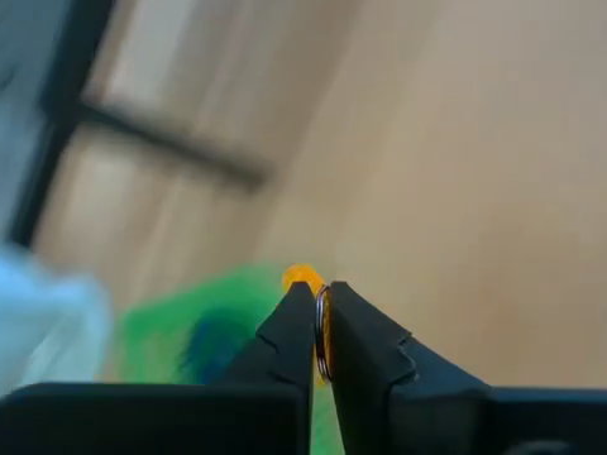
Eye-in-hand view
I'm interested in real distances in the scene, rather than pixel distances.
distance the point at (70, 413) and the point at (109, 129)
14.3 inches.
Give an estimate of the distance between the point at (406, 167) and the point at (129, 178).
8.8 inches.
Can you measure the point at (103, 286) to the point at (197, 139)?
5.9 inches.
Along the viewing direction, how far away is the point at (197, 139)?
11.9 inches.
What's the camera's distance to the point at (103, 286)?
13.1 inches.
